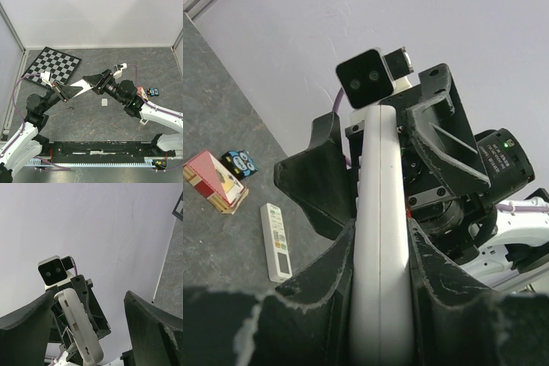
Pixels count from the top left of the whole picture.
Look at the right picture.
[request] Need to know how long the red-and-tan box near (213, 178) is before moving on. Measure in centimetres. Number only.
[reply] 9.8
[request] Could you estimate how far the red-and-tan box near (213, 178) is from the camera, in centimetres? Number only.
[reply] 51.1
